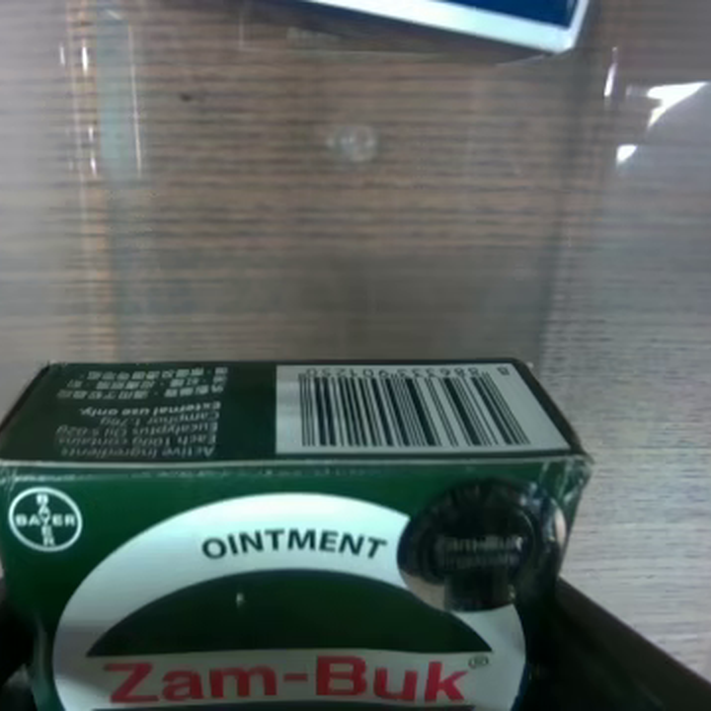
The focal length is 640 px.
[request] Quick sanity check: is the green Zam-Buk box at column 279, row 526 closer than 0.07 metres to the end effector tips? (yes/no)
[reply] Yes.
